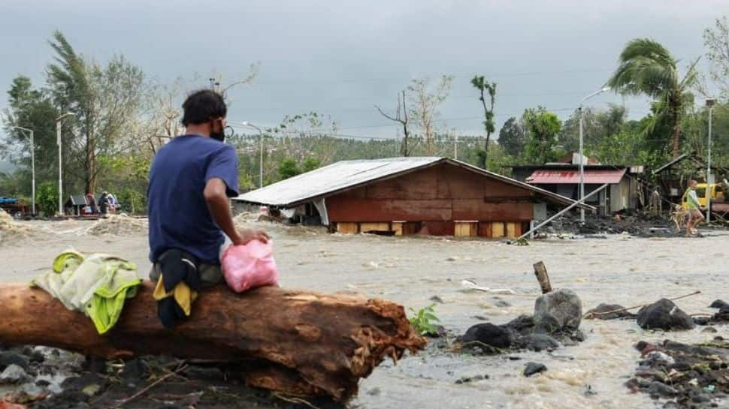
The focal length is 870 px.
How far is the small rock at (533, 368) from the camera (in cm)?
700.4
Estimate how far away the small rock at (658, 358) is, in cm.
718.4
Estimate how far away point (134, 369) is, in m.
6.250
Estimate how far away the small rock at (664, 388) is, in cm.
632.8
